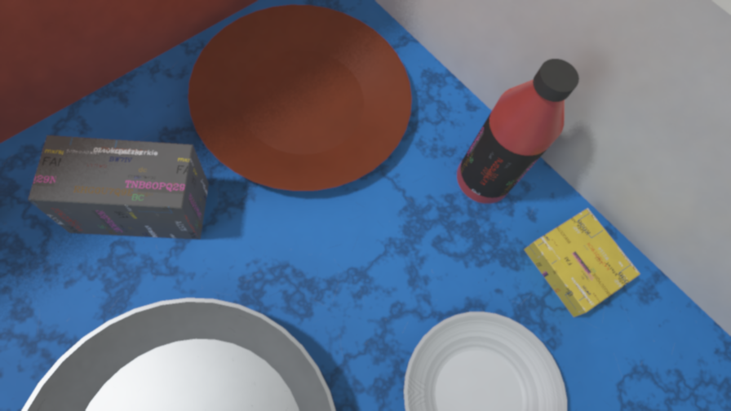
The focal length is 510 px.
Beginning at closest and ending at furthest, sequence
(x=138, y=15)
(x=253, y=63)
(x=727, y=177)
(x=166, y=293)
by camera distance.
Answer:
1. (x=727, y=177)
2. (x=166, y=293)
3. (x=138, y=15)
4. (x=253, y=63)

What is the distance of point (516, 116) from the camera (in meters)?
0.411

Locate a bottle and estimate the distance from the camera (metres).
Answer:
(517, 133), 0.416 metres

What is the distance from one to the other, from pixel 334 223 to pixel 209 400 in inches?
7.58

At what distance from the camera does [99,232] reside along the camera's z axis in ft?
1.540

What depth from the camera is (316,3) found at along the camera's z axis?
611mm

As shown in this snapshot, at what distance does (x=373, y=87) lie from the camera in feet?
1.847

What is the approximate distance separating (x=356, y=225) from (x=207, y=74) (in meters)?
0.223

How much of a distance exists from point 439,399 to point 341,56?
37.2 cm

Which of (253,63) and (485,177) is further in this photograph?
(253,63)

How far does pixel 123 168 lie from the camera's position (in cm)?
42.0

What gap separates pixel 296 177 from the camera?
1.651ft

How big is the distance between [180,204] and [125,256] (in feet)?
0.341

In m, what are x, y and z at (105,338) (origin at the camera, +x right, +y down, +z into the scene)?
(-0.207, 0.106, 0.409)

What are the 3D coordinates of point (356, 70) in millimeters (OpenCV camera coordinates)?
(-10, -150, 572)

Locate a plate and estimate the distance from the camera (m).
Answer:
(299, 97), 0.553 m

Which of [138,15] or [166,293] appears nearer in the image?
[166,293]

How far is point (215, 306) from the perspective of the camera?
422mm

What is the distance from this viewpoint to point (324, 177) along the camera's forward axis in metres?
0.505

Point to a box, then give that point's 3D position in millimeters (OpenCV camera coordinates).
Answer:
[582,262], at (207, 55, 490)
